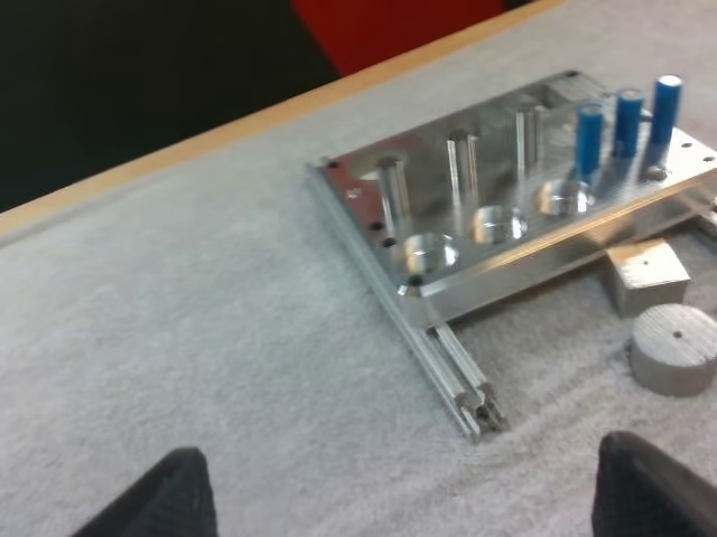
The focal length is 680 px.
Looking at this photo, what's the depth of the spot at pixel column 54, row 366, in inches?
20.6

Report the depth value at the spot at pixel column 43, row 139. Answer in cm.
87.3

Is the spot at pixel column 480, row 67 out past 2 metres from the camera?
No

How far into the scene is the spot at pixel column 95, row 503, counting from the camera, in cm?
42.7

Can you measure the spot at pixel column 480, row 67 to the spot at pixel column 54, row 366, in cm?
52.3

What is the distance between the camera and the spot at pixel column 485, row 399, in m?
0.410

